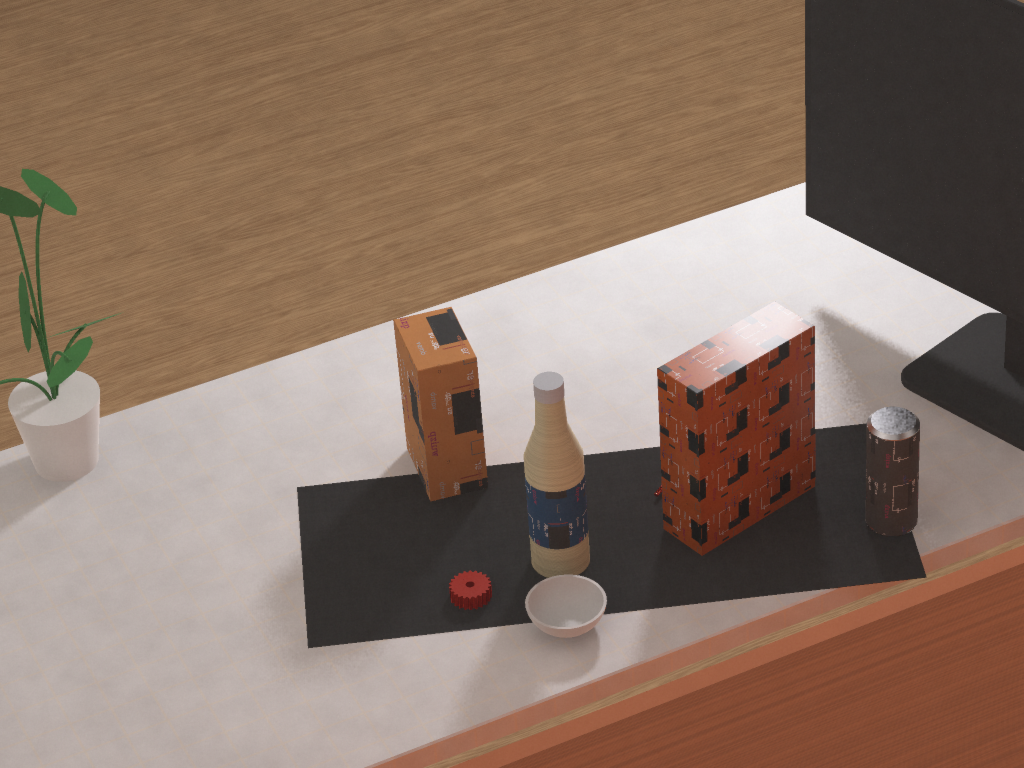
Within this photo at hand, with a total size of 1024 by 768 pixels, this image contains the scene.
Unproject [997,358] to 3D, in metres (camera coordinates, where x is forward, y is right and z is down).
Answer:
(3.270, 0.530, -0.028)

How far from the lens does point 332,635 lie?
299.5 centimetres

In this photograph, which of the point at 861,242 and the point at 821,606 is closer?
the point at 821,606

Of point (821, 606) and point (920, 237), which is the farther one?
point (920, 237)

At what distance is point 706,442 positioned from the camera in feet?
9.75

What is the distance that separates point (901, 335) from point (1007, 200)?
27.0 cm

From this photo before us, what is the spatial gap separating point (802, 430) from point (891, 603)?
51.2cm

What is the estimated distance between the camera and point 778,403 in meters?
3.02

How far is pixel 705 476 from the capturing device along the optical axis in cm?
299.7

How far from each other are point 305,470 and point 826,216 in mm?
651

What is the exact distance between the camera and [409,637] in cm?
298.7

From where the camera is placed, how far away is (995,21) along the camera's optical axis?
3.00m

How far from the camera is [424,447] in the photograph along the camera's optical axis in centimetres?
311.0

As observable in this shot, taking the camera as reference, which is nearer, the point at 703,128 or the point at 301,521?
the point at 301,521

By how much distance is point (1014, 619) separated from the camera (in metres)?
2.65

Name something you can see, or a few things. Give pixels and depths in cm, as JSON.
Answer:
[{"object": "bowl", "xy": [566, 605], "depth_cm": 300.2}, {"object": "gear", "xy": [470, 590], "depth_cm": 301.2}]

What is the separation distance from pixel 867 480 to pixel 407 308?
192.3cm

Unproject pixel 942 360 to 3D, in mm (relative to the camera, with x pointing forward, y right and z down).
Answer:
(3273, 470, -26)
